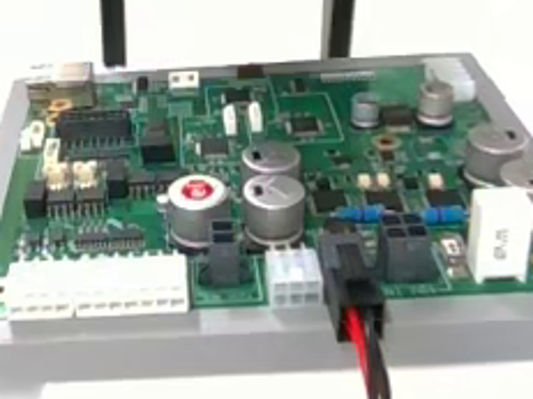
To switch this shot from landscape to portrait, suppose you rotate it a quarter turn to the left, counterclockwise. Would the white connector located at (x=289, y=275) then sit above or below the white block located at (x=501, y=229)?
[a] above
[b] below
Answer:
b
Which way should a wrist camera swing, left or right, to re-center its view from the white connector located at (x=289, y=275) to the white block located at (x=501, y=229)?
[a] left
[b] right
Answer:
b
